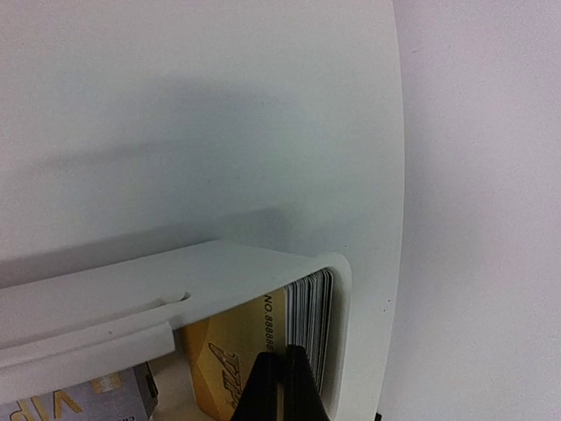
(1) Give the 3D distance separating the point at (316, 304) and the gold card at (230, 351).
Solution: 3.8 centimeters
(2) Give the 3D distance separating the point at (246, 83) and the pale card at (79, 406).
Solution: 15.1 centimeters
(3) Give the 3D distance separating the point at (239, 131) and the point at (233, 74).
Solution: 2.7 centimeters
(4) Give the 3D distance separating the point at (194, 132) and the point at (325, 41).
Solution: 11.0 centimeters
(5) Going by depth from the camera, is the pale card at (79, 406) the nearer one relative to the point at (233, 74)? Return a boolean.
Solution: true
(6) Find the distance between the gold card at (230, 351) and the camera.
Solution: 10.3 centimeters
